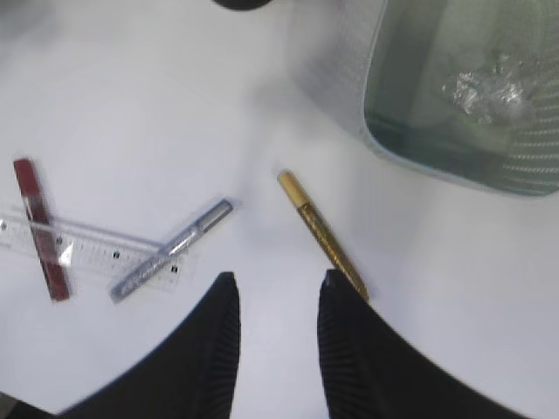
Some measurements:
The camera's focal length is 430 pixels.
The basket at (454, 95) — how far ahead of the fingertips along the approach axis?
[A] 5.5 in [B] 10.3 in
[B]
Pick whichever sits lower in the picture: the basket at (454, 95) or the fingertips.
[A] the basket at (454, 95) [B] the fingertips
[B]
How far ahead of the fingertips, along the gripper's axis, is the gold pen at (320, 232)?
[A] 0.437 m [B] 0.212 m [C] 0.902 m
[B]
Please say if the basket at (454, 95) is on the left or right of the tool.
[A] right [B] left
[A]
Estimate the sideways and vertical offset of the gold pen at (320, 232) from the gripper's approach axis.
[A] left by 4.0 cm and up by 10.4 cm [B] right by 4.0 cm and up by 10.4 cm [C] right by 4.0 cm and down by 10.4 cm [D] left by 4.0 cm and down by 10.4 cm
[C]
